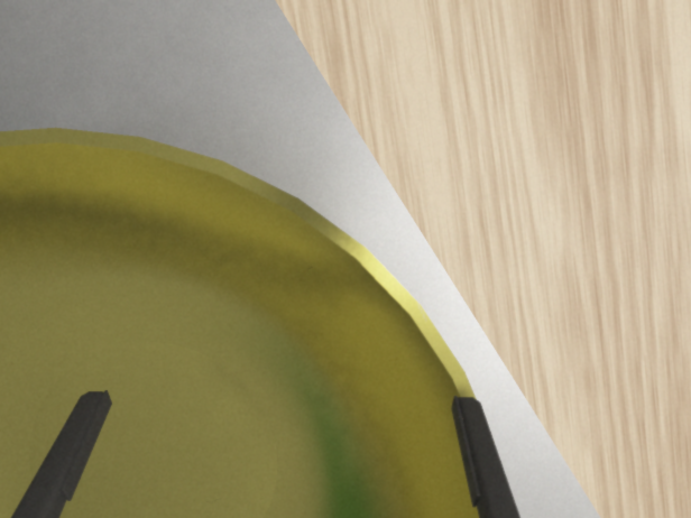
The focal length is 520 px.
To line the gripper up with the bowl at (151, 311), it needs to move 45 mm left.
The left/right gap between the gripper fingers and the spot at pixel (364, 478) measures 20 mm right.
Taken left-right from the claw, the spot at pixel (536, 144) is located 73 mm right.
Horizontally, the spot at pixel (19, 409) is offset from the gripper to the left.
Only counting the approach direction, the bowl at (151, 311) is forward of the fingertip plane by 49 mm.
